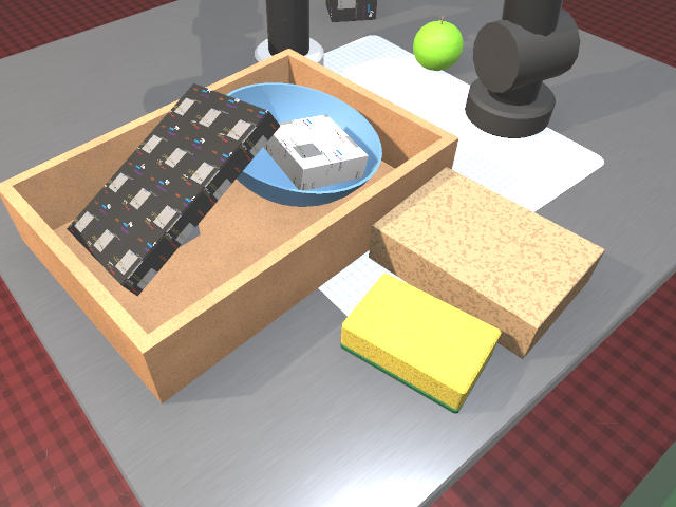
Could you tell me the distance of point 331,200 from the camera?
1.876 ft

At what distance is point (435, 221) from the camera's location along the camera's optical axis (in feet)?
1.850

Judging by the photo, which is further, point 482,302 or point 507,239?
point 507,239

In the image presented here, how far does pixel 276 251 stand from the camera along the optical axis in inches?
19.32

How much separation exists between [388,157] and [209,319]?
0.323 meters

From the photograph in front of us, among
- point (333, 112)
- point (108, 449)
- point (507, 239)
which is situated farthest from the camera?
point (333, 112)

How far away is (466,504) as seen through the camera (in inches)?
44.33

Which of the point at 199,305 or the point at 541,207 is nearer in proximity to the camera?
the point at 199,305

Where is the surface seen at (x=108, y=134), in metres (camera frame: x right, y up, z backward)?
(-0.240, 0.125, -0.596)

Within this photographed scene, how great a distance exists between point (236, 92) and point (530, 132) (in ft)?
1.187

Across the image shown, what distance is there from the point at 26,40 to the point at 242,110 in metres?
2.263

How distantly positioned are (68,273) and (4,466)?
0.882m

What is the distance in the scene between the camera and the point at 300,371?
500mm

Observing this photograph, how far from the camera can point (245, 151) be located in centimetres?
50.3

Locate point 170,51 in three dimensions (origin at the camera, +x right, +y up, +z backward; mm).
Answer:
(-253, 306, -868)

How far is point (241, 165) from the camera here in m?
0.505

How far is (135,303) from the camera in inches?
21.15
